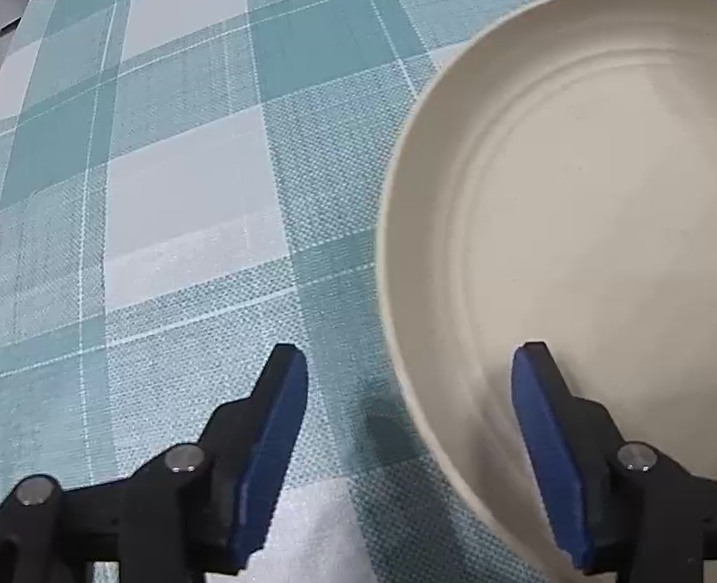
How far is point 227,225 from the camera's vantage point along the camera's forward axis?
0.188 metres

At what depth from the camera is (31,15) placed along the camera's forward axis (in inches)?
12.03

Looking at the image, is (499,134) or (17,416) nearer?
(499,134)

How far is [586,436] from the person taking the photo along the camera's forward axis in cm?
8.3

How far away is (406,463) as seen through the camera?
14.5 cm

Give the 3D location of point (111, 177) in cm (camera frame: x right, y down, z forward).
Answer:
(-11.1, -4.7, 21.2)

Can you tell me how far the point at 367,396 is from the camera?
0.155 metres

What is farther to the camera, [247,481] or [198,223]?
[198,223]

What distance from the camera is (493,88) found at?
15.2 cm

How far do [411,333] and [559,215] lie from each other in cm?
5.9

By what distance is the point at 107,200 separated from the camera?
20.7 cm

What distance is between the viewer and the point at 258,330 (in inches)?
6.71

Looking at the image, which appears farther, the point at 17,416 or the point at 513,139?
the point at 17,416

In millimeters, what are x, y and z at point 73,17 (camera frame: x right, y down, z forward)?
(-201, -177, 286)

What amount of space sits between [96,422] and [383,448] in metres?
0.102

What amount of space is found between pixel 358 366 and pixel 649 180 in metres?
0.109

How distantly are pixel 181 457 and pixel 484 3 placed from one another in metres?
0.226

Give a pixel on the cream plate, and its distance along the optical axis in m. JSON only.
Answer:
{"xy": [671, 242], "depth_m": 0.139}
